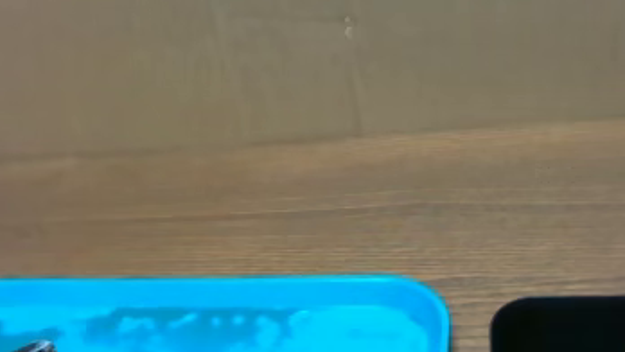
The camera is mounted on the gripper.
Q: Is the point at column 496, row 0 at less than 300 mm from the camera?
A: no
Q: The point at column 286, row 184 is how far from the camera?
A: about 23.0 in
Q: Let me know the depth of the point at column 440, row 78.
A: about 23.7 in
